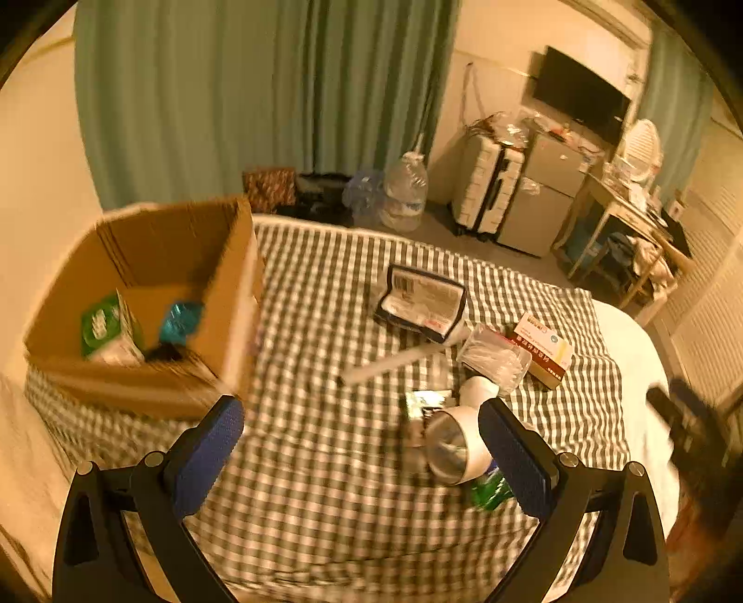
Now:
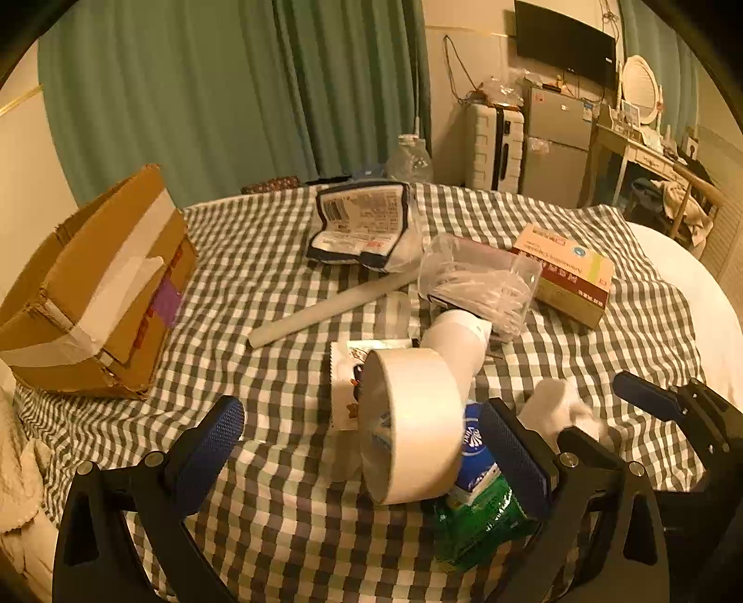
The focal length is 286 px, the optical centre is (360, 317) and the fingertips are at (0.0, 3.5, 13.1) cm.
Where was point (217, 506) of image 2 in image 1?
[333, 498]
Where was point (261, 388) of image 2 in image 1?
[356, 416]
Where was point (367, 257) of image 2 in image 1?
[429, 332]
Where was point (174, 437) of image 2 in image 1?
[289, 453]
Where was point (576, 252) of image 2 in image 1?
[552, 339]
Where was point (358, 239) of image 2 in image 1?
[420, 313]
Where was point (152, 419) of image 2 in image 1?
[259, 439]
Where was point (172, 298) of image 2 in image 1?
[255, 330]
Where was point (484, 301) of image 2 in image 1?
[496, 372]
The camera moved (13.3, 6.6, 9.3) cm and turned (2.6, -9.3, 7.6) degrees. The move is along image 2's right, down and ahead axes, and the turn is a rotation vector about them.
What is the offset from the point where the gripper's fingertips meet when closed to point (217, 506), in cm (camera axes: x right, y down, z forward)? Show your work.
In image 1: (333, 498)
Lens distortion: too large to triangulate
Depth by eye ≈ 14.2 cm
Right of the camera ≈ -9.6 cm
Down from the camera ≈ 12.7 cm
From the fingertips = (right, down, depth) - fingertips = (-9.6, 12.7, 14.2) - (0.0, 3.5, 13.1) = (-9.6, 9.2, 1.1) cm
Between the fingers? no
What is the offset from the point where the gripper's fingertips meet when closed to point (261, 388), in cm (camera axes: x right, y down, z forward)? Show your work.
In image 1: (356, 416)
Lens distortion: small
Without the rotation = (356, 416) rotated by (-2.6, 9.3, -7.6) degrees = (417, 429)
Shift in x = 417 - 261 = 156 px
Pixels from centre = 417 - 360 = 57 px
Depth = (focal length * move right - pixels from centre * move ahead) / shift = (286 * 13.3 - 57 * 9.3) / 156 = (3803.8 - 530.1) / 156 = 3273.7 / 156 = 21.0 cm
Right of the camera ≈ -7.7 cm
Down from the camera ≈ 5.6 cm
From the fingertips = (right, down, depth) - fingertips = (-7.7, 5.6, 21.0) - (0.0, 3.5, 13.1) = (-7.7, 2.1, 7.9) cm
Between the fingers? no
